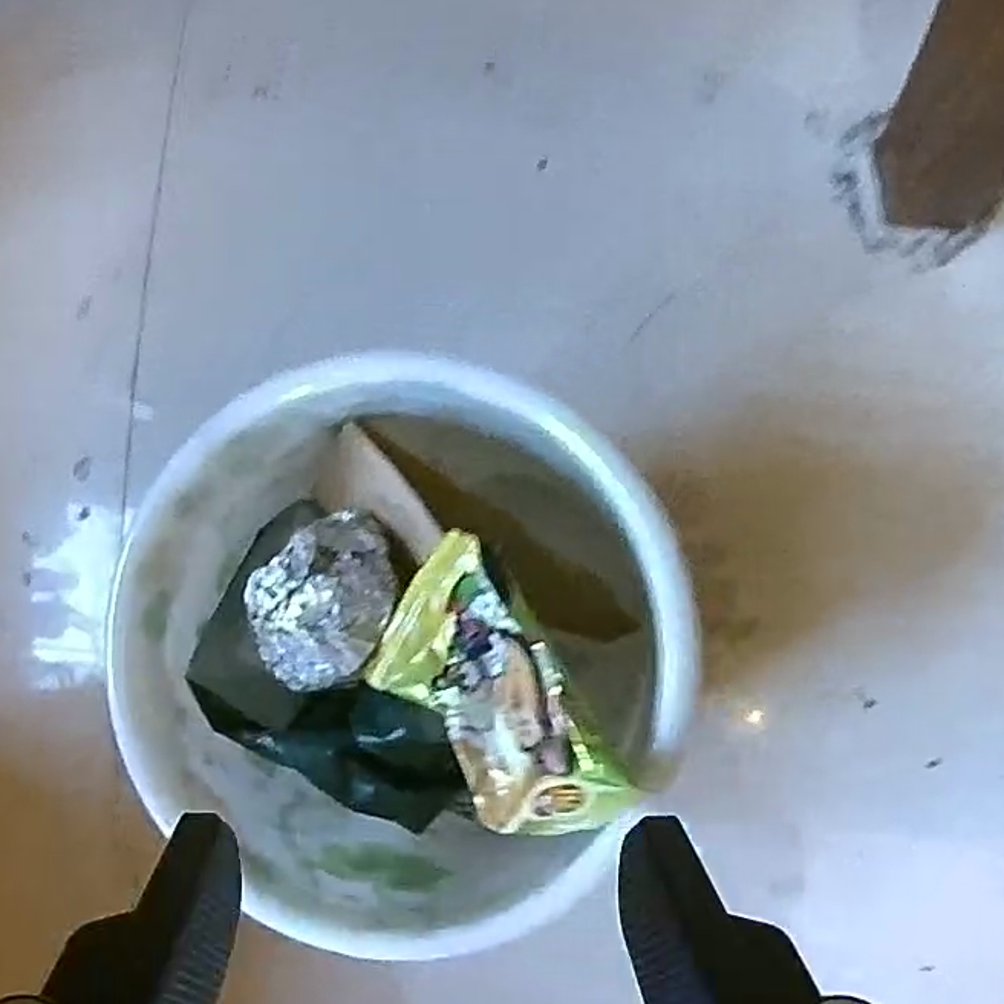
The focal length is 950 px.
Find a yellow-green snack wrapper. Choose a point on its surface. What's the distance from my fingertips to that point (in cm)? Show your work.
Where the fingertips would meet: at (426, 870), depth ≈ 12.9 cm
Yellow-green snack wrapper: at (467, 651), depth ≈ 27.4 cm
Ahead = object depth − fingertip depth = 27.4 − 12.9 = 14.5 cm
Right of the fingertips ≈ 1.3 cm
Down from the fingertips ≈ -2.5 cm
Total distance = √(ahead² + right² + down²) = √(14.5² + 1.3² + (-2.5)²) = 14.8 cm
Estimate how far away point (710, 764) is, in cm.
41.5
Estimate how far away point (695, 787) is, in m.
0.42
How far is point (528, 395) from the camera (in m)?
0.27
